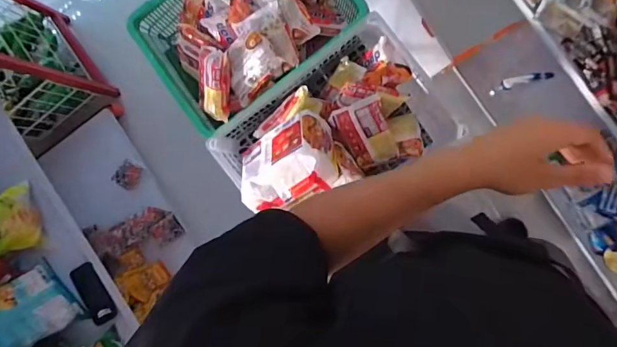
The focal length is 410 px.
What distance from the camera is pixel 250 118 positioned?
89.2 centimetres

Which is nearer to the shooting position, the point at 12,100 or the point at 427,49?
the point at 427,49

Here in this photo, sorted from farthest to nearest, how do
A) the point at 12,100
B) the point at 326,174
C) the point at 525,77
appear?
the point at 12,100 → the point at 525,77 → the point at 326,174

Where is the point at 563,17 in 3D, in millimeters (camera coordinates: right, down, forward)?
(493, -302, 798)

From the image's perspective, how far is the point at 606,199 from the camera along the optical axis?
3.655 feet

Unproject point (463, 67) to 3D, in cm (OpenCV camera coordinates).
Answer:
(43.7, -29.9, 116.5)

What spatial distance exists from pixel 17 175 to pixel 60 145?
1.151ft

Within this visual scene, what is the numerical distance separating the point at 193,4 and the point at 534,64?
87.4cm

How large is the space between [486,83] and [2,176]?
1.287 m

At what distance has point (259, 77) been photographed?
841 millimetres

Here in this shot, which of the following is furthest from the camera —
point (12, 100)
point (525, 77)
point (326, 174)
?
point (12, 100)

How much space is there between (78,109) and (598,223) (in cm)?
158.8

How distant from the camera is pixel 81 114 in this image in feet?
4.482

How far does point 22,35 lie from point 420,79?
118.2cm

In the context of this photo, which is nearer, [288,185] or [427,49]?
[288,185]

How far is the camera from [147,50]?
2.952 feet

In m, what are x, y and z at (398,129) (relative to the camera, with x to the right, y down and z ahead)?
(0.200, -0.098, 0.922)

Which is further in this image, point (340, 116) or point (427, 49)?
point (427, 49)

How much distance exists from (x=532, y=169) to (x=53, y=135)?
144.1 cm

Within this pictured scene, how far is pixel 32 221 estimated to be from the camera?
93.5 cm

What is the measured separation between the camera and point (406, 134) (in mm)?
913

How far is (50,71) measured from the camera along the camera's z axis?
3.949 feet

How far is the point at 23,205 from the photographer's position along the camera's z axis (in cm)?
91.2
